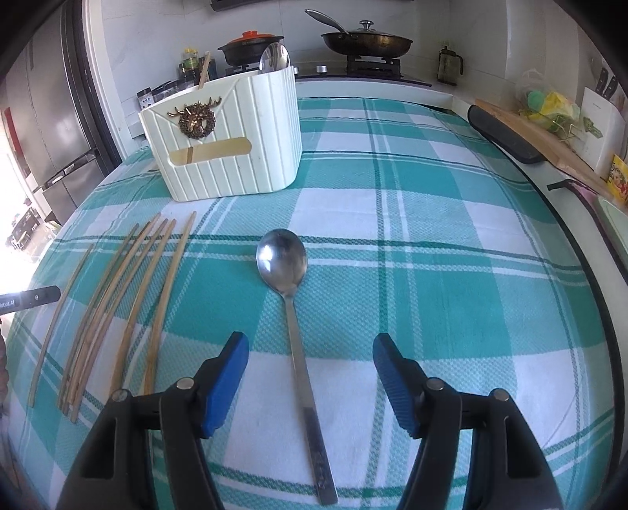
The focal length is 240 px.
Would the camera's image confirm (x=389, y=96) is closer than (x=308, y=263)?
No

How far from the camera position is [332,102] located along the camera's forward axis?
478mm

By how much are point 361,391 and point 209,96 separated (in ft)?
0.82

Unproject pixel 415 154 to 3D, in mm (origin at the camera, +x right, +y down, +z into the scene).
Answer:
(147, -163, 285)

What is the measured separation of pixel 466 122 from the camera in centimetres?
41.1

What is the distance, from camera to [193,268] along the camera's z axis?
0.19 metres

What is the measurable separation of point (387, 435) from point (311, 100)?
0.65 meters

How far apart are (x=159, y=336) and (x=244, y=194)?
16.8 cm

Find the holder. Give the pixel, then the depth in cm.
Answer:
(227, 137), 19.0 cm

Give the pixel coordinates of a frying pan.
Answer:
[367,39]

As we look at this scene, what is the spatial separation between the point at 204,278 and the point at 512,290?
0.25 metres

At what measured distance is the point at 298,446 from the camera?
103 millimetres

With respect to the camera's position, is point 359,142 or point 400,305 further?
point 359,142

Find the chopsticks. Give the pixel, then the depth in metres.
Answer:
(135, 307), 0.161 metres

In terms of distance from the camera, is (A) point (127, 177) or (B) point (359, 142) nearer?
(B) point (359, 142)

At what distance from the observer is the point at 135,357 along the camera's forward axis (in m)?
0.14

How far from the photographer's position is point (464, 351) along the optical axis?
0.410 feet

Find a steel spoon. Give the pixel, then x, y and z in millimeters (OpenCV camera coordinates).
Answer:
(283, 263), at (-18, -6, 164)

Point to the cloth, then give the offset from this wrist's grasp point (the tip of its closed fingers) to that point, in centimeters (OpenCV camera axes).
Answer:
[451, 274], offset (10.7, -3.4, 3.3)

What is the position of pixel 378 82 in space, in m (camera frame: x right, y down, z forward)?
(0.179, -0.494, 0.467)

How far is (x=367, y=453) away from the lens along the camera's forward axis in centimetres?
9.8

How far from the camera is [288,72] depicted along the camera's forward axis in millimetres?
186
